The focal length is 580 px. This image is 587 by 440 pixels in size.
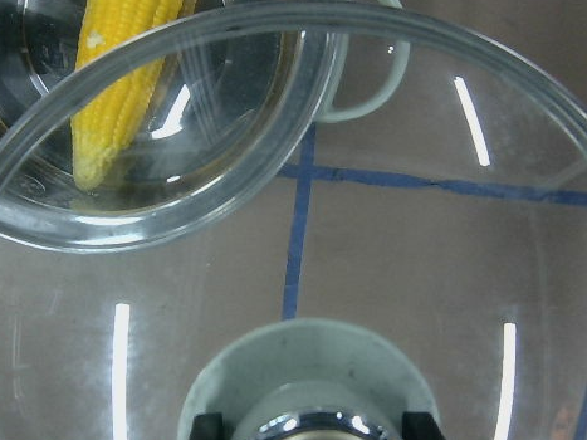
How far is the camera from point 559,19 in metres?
0.405

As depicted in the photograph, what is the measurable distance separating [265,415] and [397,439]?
31 mm

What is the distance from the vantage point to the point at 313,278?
1.400 ft

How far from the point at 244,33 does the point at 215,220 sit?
0.392 ft

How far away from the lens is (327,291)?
1.406ft

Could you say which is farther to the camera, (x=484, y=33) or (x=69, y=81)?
(x=484, y=33)

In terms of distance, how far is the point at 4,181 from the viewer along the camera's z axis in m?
0.187

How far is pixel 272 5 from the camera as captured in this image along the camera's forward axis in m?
0.188

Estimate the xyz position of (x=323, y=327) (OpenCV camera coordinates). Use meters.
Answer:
(0.008, 0.029, 0.156)

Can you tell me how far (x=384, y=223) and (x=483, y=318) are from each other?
0.105 m

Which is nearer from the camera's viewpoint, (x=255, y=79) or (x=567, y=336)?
(x=255, y=79)

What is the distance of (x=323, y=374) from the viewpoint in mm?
152

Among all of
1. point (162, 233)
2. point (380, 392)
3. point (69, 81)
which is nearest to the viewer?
point (380, 392)

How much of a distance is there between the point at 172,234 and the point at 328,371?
0.158m

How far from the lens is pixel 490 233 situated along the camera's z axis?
16.81 inches

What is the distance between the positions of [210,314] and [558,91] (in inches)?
11.70

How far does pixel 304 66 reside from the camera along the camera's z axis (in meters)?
0.283

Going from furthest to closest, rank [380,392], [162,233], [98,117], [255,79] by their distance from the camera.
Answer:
[255,79]
[98,117]
[162,233]
[380,392]

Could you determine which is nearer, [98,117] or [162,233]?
[162,233]

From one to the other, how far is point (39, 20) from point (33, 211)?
14.4 cm

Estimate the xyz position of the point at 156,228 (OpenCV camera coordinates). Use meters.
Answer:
(-0.069, 0.004, 0.291)

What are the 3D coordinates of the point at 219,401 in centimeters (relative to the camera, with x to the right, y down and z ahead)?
(-1.9, 4.8, 15.1)

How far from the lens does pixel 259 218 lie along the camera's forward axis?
41.8 cm
